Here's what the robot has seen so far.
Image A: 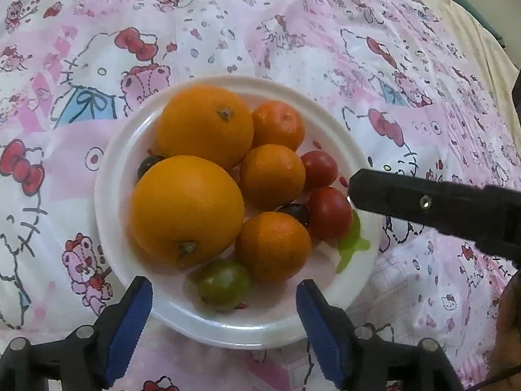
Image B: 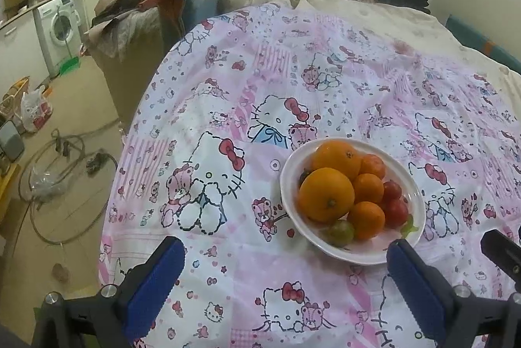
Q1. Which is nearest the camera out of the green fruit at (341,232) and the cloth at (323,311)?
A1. the cloth

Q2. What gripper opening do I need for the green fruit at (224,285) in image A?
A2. approximately 0.031 metres

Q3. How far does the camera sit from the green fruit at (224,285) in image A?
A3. approximately 0.133 metres

